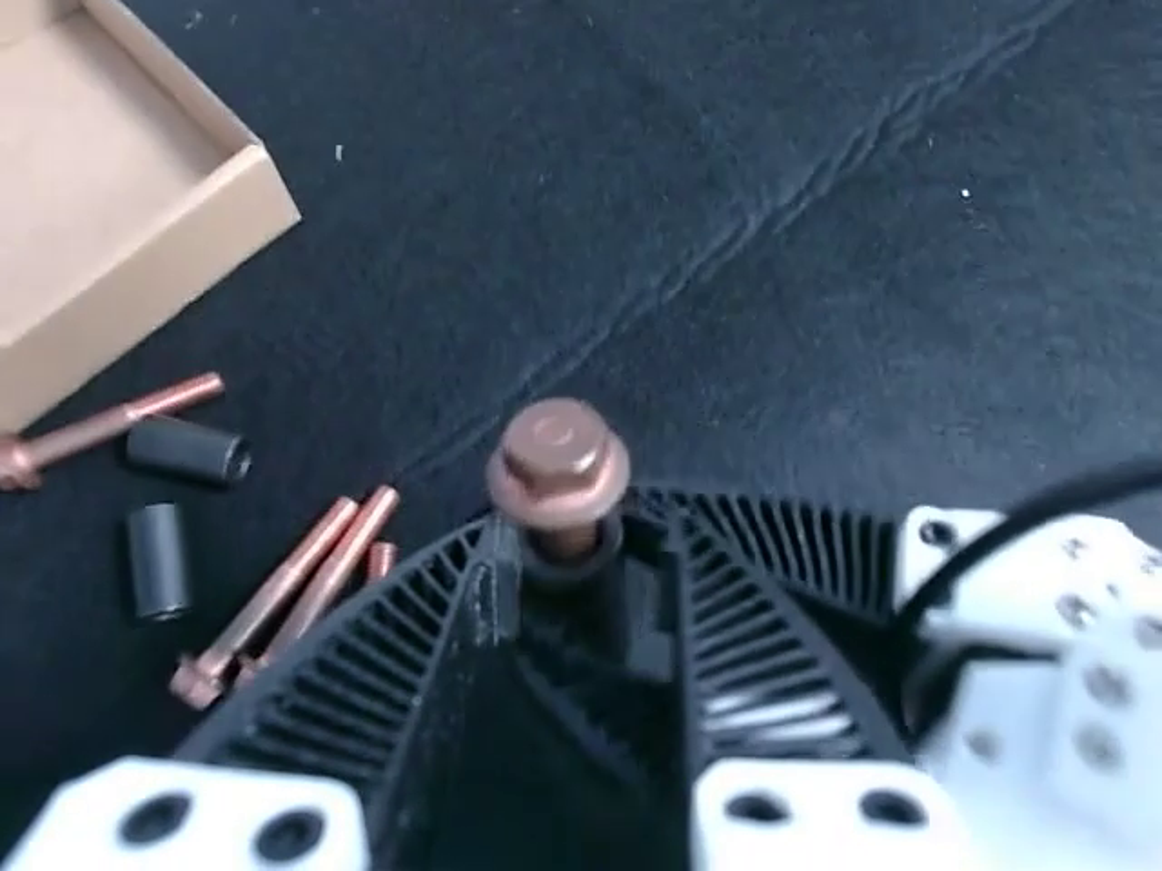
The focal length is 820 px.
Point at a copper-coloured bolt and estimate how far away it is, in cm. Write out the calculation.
Position in the image: (558, 467)
Opposite edges: (509, 426), (605, 515)
Span in pixels = √((605 − 509)² + (515 − 426)²) = 131 px
Actual span ≈ 1.8 cm
Depth = focal length × actual span / span in pixels = 820 × 1.8 / 131 = 11.3 cm
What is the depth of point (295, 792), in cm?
7.1
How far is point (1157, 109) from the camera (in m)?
0.267
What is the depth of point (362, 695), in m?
0.088
